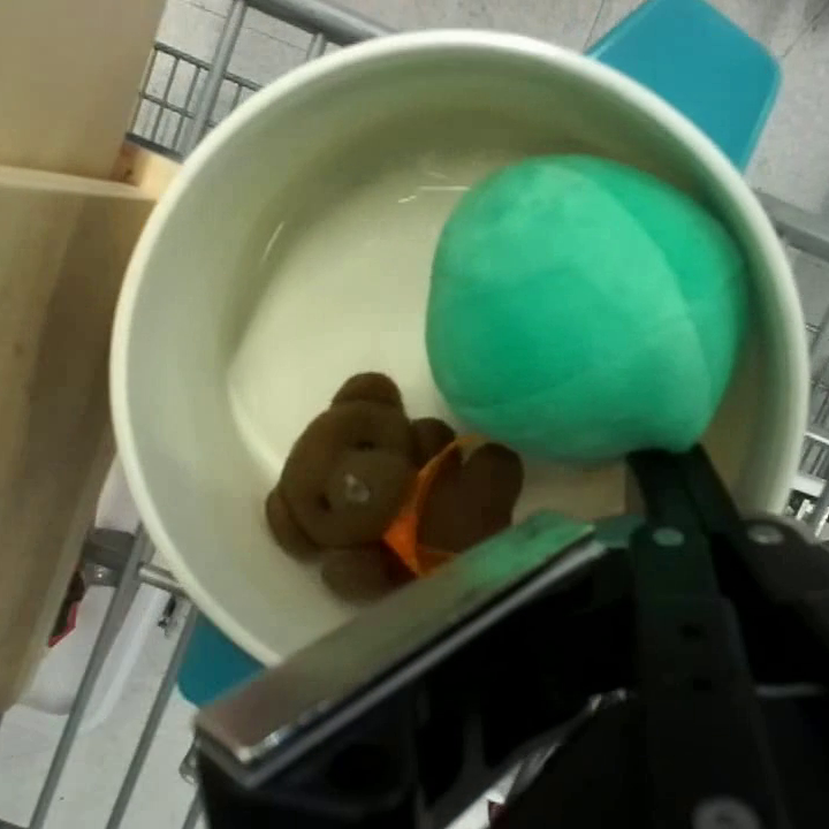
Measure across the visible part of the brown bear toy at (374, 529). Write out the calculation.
Physical span ≈ 4.2 cm
Endpoints: (337, 593), (439, 420)
Apparent span = sqrt((439 - 337)^2 + (593 - 420)^2) = 201 px
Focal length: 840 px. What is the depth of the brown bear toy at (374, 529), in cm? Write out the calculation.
Distance from the camera = focal length * physical span / apparent span = 840 * 4.2 / 201 = 17.6 cm
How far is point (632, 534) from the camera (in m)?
0.134
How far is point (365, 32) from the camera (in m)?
0.197
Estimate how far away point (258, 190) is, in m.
0.164
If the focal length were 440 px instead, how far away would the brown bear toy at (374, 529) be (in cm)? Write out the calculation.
Distance from the camera = focal length * physical span / apparent span = 440 * 4.2 / 201 = 9.2 cm
